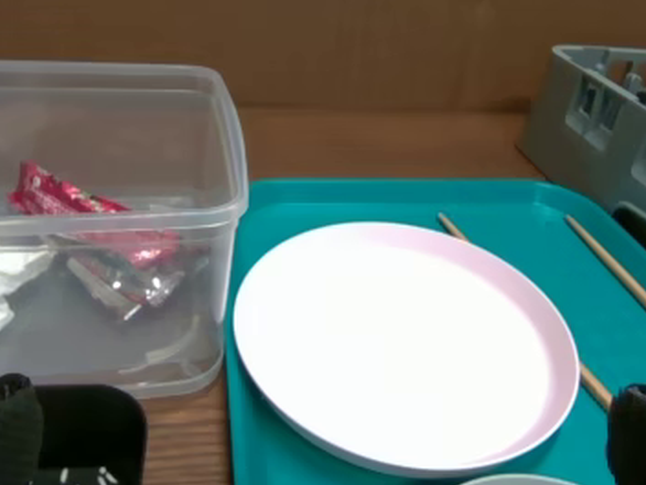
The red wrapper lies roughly 31.6 centimetres from the fingertips.
